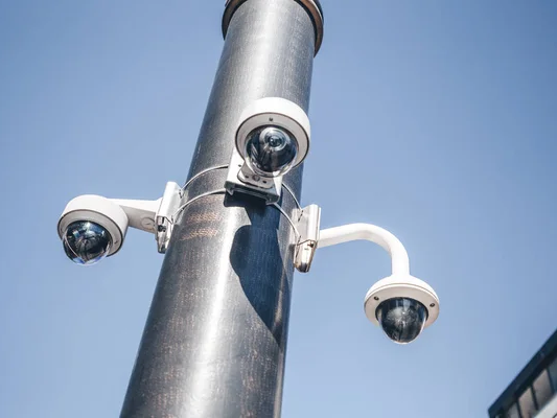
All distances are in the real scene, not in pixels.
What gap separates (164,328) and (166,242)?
52 centimetres

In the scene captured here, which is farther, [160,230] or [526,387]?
[526,387]

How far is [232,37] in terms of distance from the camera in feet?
10.6

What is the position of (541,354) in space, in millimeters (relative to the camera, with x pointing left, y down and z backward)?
(-6750, 3737, -17583)

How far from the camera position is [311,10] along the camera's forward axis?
11.2 feet

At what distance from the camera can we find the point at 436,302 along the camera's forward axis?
249cm

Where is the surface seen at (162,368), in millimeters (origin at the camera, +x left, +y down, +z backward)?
(323, 444, -1912)

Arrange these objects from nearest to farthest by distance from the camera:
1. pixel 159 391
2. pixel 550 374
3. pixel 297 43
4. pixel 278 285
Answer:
pixel 159 391 → pixel 278 285 → pixel 297 43 → pixel 550 374

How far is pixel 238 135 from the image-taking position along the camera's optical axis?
2199 millimetres

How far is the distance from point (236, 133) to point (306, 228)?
1.71 feet

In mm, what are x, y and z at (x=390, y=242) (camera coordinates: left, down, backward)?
(-451, 137, -2768)

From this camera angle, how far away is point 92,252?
8.41ft

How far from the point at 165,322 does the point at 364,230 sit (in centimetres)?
108

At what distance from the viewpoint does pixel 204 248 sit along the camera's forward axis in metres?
2.20

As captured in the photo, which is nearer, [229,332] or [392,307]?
[229,332]

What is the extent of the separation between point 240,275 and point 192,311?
0.20 meters

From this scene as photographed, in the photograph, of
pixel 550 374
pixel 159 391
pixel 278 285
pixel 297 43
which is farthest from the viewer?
pixel 550 374

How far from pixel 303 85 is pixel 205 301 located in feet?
4.10

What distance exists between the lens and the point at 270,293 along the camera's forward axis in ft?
7.07

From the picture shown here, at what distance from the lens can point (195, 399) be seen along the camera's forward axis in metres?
1.82

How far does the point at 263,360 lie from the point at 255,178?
656mm

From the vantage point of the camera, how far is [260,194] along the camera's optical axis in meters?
2.38
